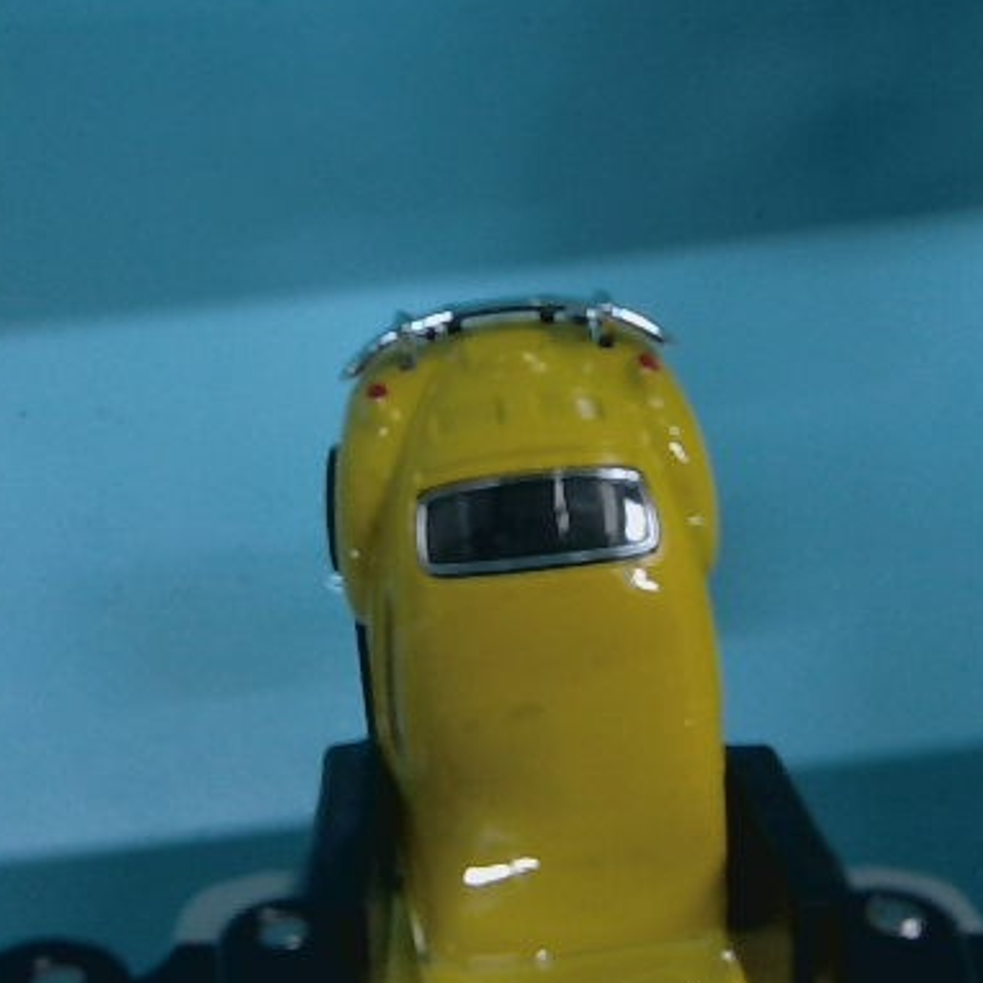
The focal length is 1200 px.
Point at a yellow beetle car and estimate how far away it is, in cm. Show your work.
Pixel: (518, 485)
Opposite edges: (365, 667), (714, 644)
Apparent size = sqrt((714 - 365)**2 + (667 - 644)**2) = 350 px
Real size ~ 4.2 cm
Distance = focal length * real size / apparent size = 1200 * 4.2 / 350 = 14.4 cm
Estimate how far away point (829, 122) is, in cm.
20.7
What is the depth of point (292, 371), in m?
0.212
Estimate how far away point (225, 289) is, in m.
0.209
